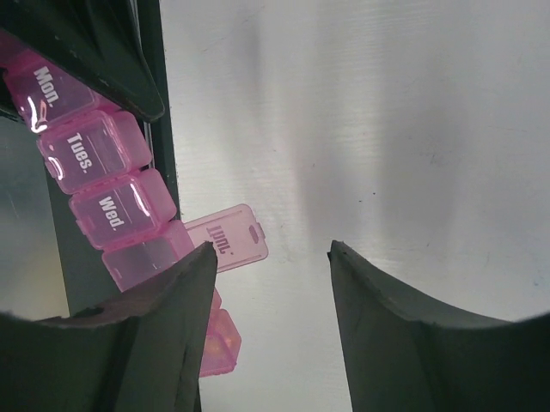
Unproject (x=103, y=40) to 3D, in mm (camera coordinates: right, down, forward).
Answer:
(-67, -66, 129)

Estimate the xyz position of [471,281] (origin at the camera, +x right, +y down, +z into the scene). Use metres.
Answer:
(0.152, 0.055, 0.259)

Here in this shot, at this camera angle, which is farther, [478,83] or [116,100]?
[478,83]

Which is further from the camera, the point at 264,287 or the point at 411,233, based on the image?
the point at 264,287

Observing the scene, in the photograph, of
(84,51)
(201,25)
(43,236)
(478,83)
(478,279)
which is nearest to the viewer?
(84,51)

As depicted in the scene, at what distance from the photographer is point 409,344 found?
6.3 centimetres

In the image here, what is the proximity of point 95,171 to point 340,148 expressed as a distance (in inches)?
7.24

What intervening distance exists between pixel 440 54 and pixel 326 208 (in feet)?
0.457

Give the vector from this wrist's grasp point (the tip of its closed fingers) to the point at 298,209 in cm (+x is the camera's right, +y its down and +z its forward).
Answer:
(2.1, -1.8, 14.2)

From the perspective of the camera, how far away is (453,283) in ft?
0.865

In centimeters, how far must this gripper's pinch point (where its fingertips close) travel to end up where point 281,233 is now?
15.1

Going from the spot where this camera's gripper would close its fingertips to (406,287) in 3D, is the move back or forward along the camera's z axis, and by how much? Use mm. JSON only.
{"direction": "back", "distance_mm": 56}

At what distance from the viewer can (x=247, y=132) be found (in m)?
0.292

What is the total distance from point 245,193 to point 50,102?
0.595 feet

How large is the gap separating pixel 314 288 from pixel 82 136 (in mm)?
223

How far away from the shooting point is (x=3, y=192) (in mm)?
395

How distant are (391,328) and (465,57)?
23.2 centimetres

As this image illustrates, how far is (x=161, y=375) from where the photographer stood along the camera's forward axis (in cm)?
7.8

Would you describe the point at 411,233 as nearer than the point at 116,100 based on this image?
No

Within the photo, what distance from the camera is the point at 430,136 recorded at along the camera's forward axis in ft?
0.812

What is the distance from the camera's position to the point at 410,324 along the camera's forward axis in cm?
6.3

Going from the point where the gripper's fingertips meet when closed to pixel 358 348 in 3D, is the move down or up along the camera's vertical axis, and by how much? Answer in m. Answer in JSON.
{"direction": "down", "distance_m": 0.024}

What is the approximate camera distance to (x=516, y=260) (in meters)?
0.246

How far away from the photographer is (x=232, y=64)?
0.930 feet

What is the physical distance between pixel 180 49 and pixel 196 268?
25.2 centimetres

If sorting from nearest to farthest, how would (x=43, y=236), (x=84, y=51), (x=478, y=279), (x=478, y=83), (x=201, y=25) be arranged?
(x=84, y=51) → (x=478, y=83) → (x=478, y=279) → (x=201, y=25) → (x=43, y=236)

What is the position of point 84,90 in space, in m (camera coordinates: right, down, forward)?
(-0.077, -0.049, 0.134)
